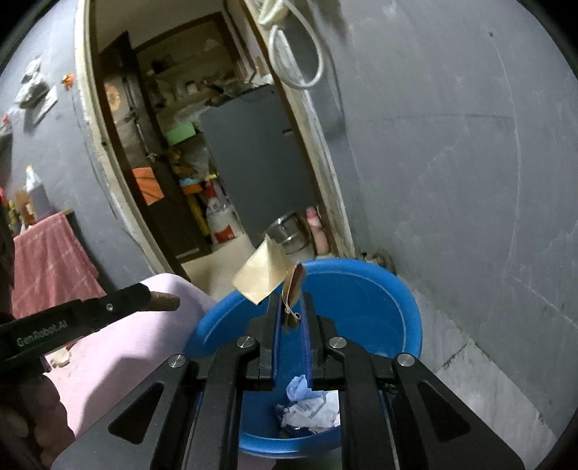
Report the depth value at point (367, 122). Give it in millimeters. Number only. 558
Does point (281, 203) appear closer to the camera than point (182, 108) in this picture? Yep
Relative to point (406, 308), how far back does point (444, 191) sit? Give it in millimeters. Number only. 217
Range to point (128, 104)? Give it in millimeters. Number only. 1043
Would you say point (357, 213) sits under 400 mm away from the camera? Nope
